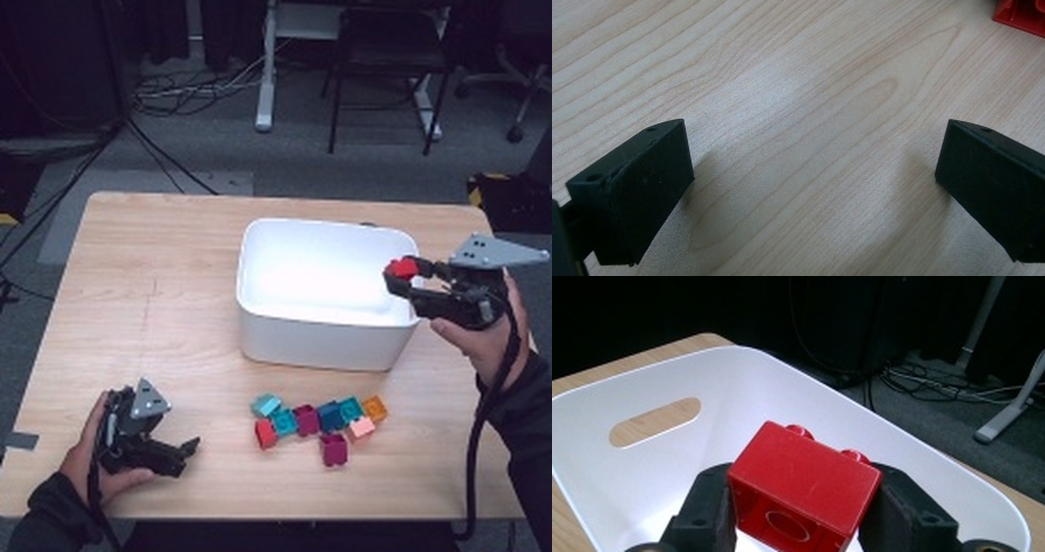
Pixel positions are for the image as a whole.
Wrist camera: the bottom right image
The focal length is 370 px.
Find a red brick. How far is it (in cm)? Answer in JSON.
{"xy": [803, 497], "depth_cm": 8.6}
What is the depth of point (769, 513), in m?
0.089
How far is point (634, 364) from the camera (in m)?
0.575
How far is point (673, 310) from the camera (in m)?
1.095
